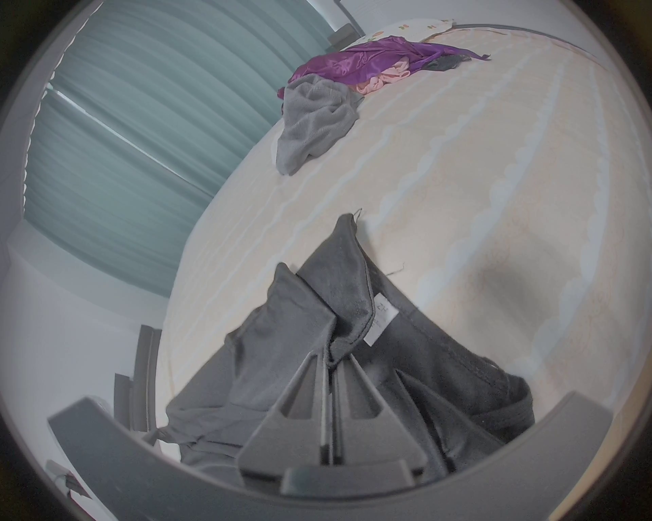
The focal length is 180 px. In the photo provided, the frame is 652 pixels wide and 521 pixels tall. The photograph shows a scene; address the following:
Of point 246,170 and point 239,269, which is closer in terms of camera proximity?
point 239,269

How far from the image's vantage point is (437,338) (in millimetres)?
89

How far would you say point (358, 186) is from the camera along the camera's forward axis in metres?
0.184

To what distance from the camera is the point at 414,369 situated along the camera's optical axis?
3.43 inches

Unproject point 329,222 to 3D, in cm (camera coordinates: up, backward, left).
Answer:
(4.2, -18.8, -0.4)

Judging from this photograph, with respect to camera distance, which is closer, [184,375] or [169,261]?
[184,375]

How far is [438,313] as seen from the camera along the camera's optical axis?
96 millimetres

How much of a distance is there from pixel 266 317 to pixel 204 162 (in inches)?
62.78

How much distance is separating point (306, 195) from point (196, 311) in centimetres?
38.3

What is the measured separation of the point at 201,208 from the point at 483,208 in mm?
1866

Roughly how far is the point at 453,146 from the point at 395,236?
0.369 ft

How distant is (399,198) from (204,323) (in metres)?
0.394

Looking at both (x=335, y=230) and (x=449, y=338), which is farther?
(x=335, y=230)

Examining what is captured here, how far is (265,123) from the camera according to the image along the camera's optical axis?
3.700ft

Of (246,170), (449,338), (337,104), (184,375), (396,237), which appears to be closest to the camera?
(449,338)

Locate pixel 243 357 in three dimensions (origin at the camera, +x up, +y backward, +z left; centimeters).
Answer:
(-11.3, -18.0, 9.6)

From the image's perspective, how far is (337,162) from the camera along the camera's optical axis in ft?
0.753

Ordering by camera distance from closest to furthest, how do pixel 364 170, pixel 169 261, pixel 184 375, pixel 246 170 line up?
pixel 364 170 → pixel 184 375 → pixel 246 170 → pixel 169 261

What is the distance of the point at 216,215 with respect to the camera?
0.663 m

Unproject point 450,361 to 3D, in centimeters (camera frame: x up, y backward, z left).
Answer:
(-5.7, -7.8, -7.1)

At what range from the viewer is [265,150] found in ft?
2.021

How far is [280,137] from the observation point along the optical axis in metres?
0.300

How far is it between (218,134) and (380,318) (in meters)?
1.637
